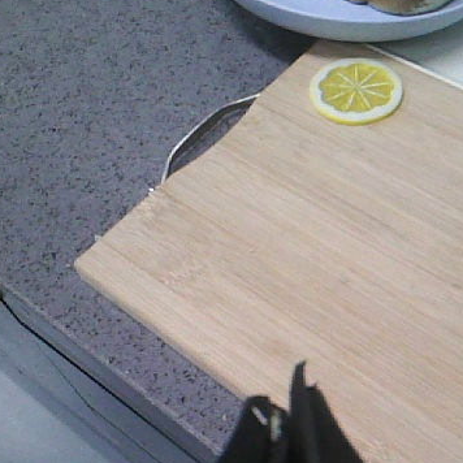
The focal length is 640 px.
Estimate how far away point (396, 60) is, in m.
0.423
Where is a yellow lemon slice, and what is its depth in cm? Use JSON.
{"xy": [351, 90], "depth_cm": 40.4}
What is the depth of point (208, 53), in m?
0.461
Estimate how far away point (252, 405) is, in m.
0.107
